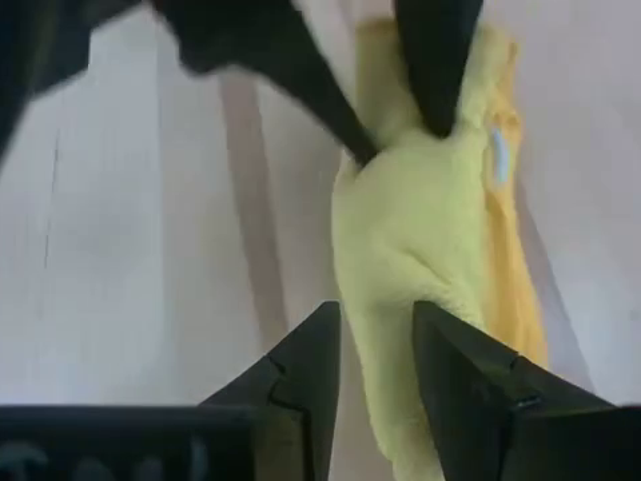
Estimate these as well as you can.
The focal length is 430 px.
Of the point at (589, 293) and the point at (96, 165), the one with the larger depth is the point at (96, 165).
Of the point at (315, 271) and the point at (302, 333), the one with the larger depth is the point at (315, 271).
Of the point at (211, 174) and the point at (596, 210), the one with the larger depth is the point at (211, 174).
